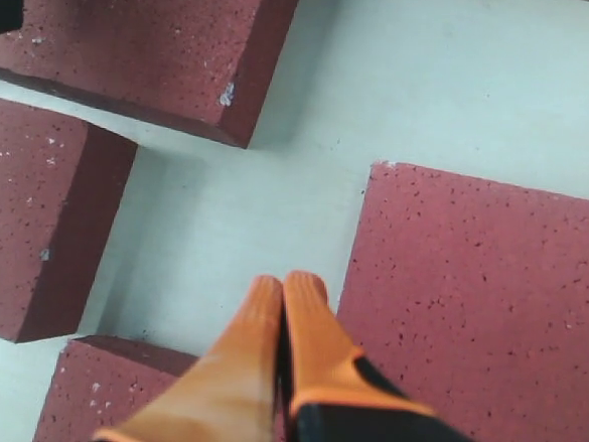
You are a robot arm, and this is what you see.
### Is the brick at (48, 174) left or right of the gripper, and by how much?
left: 126 mm

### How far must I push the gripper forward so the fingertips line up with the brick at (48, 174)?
153 mm

